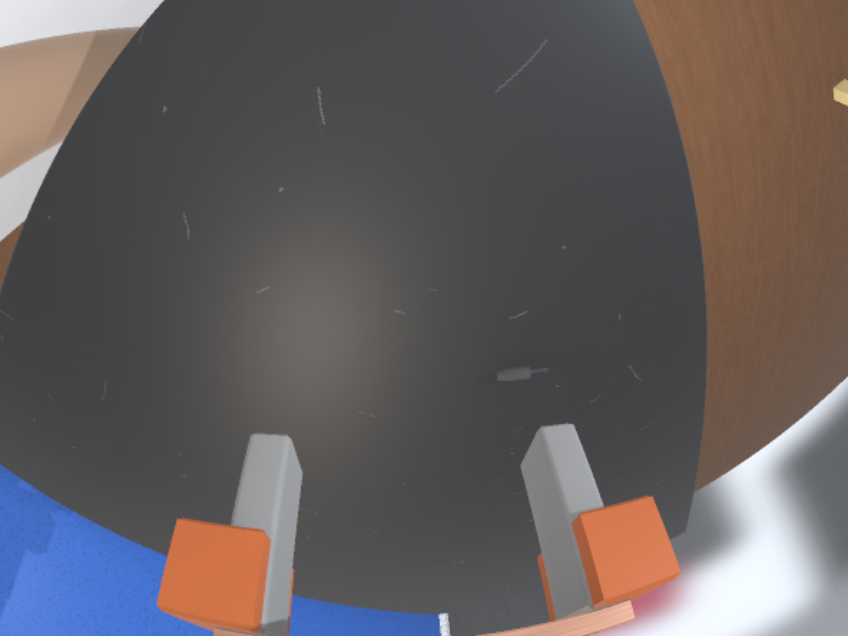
To grab the plug at (517, 373), do I steer left or right? Tell me briefly. Answer: right
How deep is the spot at pixel (613, 398) relative to the fingertips, in the gripper's pointing direction? A rough figure will do. Tell me briefly. Answer: 5 inches ahead.
Relative to the TCP, is the spot at pixel (613, 398) off to the right? Yes or no? Answer: yes
Is the spot at pixel (447, 17) positioned to the left or right of the gripper in this frame? Tell me briefly. Answer: Right for the spot at pixel (447, 17).
State whether the spot at pixel (466, 96) appears left or right of the gripper. Answer in a sentence. Answer: I'd say right.
How far off is the plug at (517, 373) from whoever took this picture? A rough figure will do. Tell me briefly. Answer: Estimated at 10 inches.
How deep is the spot at pixel (466, 96) relative to the fingertips, in the gripper's pointing direction? A rough figure will do. Answer in a sentence. Answer: The spot at pixel (466, 96) is 4 inches ahead.
